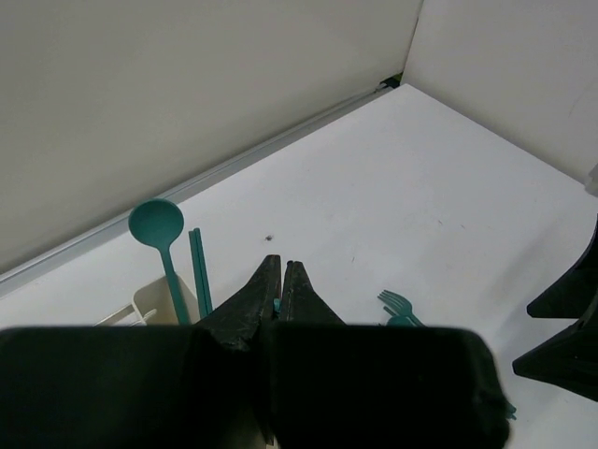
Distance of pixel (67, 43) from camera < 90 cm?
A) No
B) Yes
B
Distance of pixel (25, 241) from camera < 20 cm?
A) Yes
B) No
B
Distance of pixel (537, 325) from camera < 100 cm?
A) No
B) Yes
B
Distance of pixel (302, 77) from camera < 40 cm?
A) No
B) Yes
A
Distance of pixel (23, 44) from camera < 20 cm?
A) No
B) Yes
A
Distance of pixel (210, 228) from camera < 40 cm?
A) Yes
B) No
B
